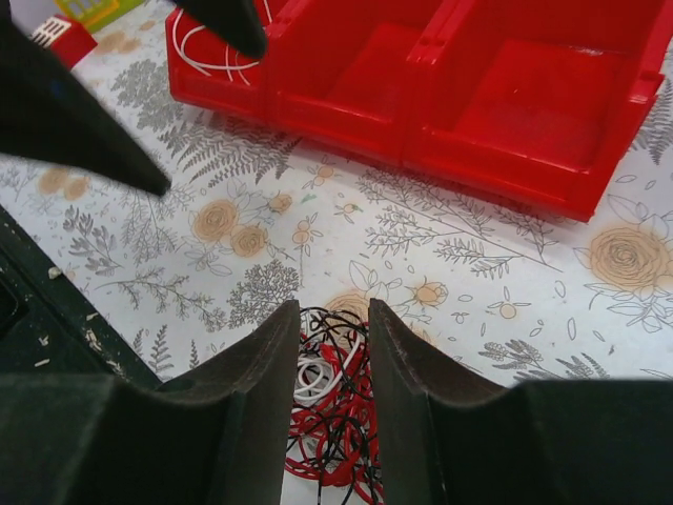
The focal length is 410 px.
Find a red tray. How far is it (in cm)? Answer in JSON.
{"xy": [519, 100], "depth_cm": 31.3}
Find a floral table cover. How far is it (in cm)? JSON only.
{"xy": [269, 220], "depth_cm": 32.4}
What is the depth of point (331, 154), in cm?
33.9
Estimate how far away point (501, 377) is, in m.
0.230
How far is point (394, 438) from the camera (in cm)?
8.3
